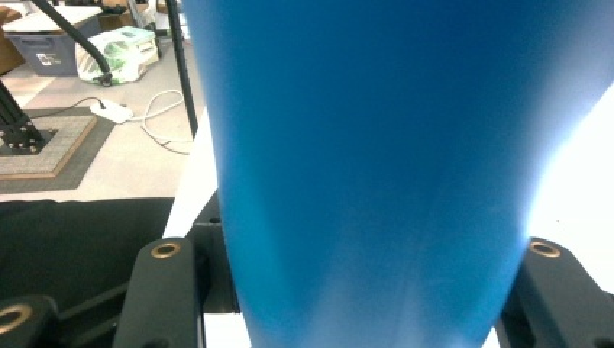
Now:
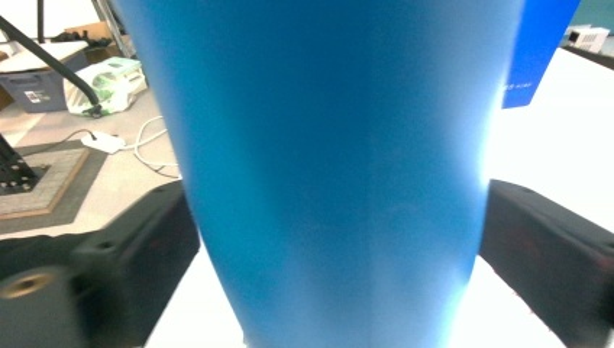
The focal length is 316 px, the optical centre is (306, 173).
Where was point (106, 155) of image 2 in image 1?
[113, 125]
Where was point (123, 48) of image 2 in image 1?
[138, 18]
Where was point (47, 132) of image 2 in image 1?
[56, 96]
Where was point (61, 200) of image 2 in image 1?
[66, 166]
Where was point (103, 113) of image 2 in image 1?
[113, 82]
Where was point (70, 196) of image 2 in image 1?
[75, 162]
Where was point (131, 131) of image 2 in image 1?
[139, 102]
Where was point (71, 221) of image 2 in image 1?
[75, 187]
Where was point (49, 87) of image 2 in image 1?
[61, 51]
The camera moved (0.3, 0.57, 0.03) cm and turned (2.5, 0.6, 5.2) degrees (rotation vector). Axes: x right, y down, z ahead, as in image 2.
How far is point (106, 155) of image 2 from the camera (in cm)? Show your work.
Match in image 1: (113, 125)
Lens distortion: small
With the camera's turn undone = (113, 125) rotated by (-2.5, -0.6, -5.2) degrees = (106, 157)
Parallax in y = 157 - 155 = 2 px, too small to triangulate
Estimated depth ≈ 184.4 cm
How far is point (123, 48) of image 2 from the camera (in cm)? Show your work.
Match in image 1: (138, 18)
Lens distortion: small
With the camera's turn undone = (138, 18) rotated by (-2.5, -0.6, -5.2) degrees = (124, 50)
Parallax in y = 50 - 48 = 2 px, too small to triangulate
Estimated depth ≈ 272.3 cm
